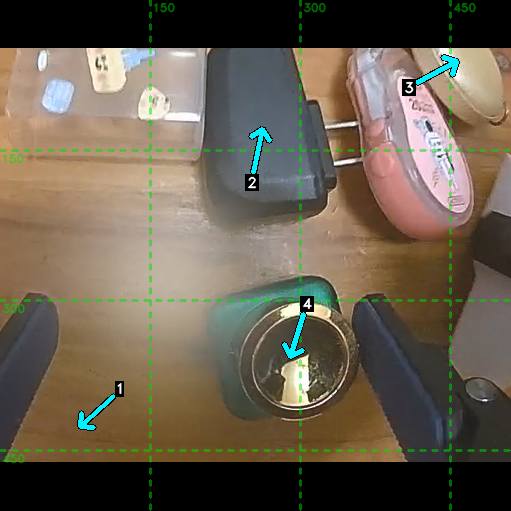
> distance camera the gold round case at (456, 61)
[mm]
136
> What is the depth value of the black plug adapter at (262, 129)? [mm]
125
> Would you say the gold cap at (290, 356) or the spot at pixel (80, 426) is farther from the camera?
spot at pixel (80, 426)
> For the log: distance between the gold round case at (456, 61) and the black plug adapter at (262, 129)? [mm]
78
